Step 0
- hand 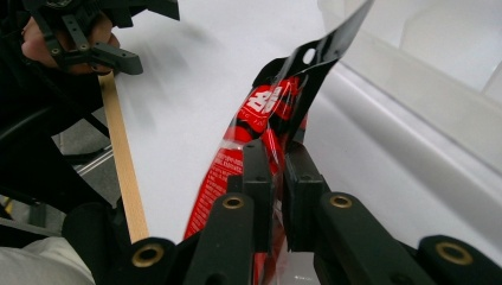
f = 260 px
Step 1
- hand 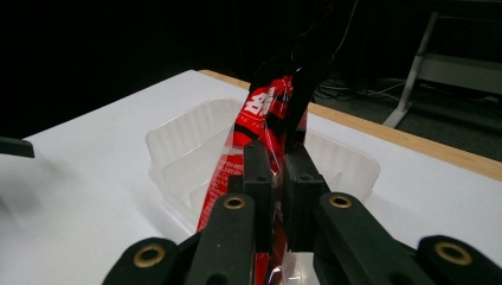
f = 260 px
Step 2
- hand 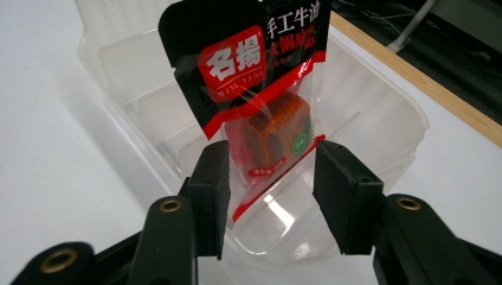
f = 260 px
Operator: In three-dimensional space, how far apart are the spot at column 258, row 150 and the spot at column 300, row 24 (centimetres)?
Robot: 7.2
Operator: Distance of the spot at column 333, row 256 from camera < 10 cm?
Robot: No
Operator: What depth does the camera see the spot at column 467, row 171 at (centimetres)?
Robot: 27.8
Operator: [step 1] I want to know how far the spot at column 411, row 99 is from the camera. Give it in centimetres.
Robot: 174.9
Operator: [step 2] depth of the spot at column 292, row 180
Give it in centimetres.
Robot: 22.9
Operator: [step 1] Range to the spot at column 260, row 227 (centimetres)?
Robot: 7.7
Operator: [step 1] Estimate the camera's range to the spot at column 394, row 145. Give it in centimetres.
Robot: 40.3
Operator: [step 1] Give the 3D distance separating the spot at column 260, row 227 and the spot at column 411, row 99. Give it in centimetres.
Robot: 202.5
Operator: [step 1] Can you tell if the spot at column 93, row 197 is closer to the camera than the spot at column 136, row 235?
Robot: No
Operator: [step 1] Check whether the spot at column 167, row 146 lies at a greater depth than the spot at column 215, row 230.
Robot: Yes
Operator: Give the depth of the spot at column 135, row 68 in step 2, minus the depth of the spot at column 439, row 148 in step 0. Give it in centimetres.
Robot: 5.2
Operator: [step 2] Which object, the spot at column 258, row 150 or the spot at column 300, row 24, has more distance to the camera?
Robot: spot at column 258, row 150
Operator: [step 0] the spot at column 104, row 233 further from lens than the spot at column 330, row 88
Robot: Yes
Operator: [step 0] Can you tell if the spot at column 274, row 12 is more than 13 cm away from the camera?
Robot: Yes
